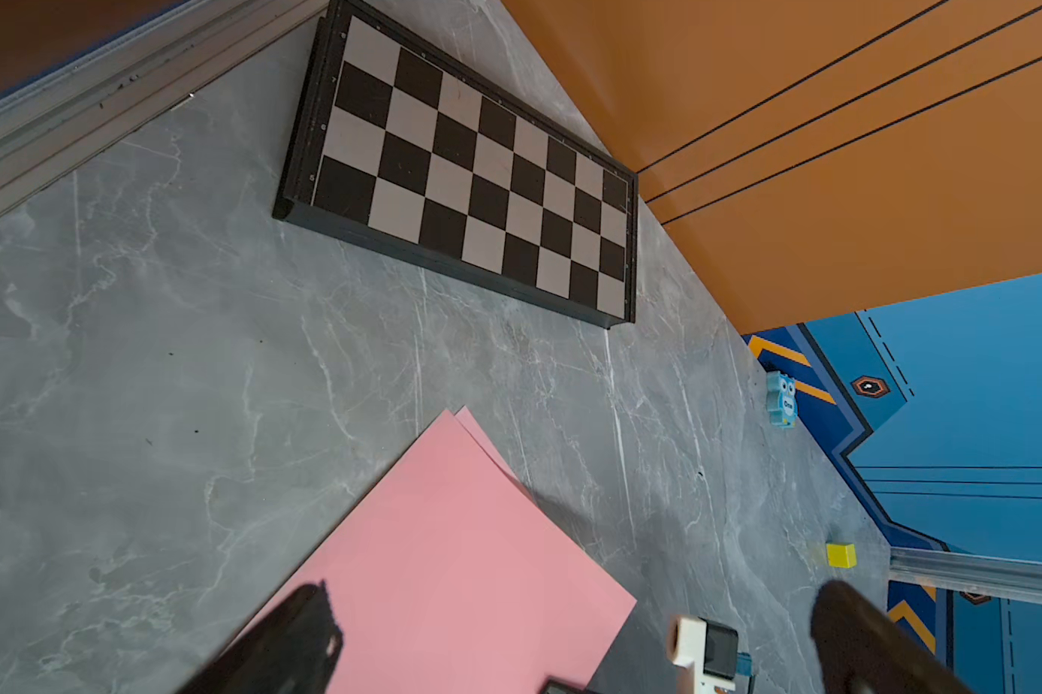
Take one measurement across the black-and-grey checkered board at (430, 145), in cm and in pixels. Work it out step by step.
Actual span ~ 31.1 cm
Edge pixels: (300, 102), (635, 214)
Span in the image = sqrt((635 - 300)**2 + (214 - 102)**2) = 353 px
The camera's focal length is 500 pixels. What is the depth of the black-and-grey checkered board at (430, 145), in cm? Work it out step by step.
Depth = focal length * actual span / span in the image = 500 * 31.1 / 353 = 44.1 cm
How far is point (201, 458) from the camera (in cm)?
29.1
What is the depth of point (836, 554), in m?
0.75
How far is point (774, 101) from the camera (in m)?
0.48
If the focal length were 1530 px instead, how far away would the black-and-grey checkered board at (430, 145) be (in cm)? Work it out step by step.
Depth = focal length * actual span / span in the image = 1530 * 31.1 / 353 = 134.8 cm
